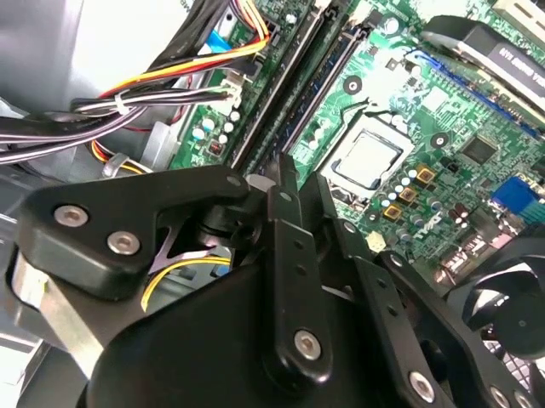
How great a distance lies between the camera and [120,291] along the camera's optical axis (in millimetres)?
70

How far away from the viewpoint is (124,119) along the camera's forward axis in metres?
0.177

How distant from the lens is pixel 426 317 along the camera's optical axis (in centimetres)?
10.3

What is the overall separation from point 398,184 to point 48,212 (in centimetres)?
23.0

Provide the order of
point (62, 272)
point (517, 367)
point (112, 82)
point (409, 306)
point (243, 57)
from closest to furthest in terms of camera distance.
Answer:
point (62, 272) < point (409, 306) < point (243, 57) < point (517, 367) < point (112, 82)

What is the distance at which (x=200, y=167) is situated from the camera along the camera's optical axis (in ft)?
0.372

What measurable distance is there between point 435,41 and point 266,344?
169 mm

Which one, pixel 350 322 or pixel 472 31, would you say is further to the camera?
pixel 472 31

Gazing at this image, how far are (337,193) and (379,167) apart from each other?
0.035 metres

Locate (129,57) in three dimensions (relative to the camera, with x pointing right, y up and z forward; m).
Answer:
(-0.094, 0.096, 0.222)

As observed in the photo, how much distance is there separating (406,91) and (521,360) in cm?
17.3

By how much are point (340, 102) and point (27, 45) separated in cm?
20.8

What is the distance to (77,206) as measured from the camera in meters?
0.075

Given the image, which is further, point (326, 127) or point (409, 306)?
point (326, 127)

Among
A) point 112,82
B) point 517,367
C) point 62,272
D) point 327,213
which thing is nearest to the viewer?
point 62,272

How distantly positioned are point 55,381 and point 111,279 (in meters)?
0.193

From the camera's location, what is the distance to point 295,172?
0.512 feet

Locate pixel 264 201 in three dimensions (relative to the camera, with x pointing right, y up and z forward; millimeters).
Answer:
(-2, 0, 120)

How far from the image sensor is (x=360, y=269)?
99 millimetres

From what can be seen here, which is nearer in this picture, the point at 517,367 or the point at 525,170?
the point at 517,367

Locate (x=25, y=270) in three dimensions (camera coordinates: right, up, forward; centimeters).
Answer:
(-5.3, -1.5, 7.2)

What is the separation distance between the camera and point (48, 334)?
0.080m

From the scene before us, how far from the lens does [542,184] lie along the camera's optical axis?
9.74 inches
